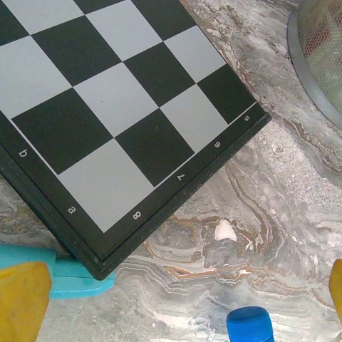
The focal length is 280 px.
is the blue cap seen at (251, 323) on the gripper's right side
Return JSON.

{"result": true}

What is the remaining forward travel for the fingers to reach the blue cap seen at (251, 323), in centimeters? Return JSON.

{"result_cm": 5.3}

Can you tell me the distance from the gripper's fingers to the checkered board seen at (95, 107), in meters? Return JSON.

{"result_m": 0.123}

